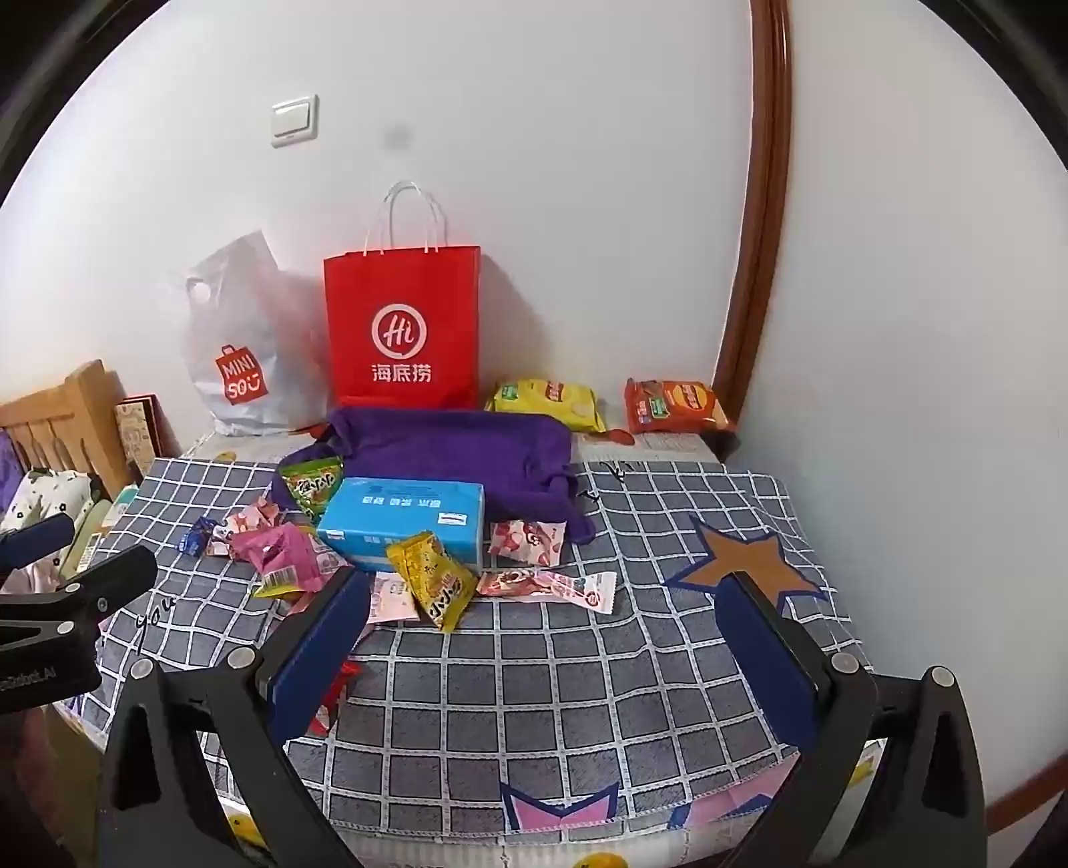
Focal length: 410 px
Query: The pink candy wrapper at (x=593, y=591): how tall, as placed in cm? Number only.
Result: 2.7
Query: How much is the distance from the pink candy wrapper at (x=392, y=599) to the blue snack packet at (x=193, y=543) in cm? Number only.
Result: 26.6
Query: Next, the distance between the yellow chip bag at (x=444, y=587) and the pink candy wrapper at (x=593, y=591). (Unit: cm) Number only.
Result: 13.0
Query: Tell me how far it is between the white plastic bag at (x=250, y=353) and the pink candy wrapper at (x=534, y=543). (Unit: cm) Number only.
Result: 50.6
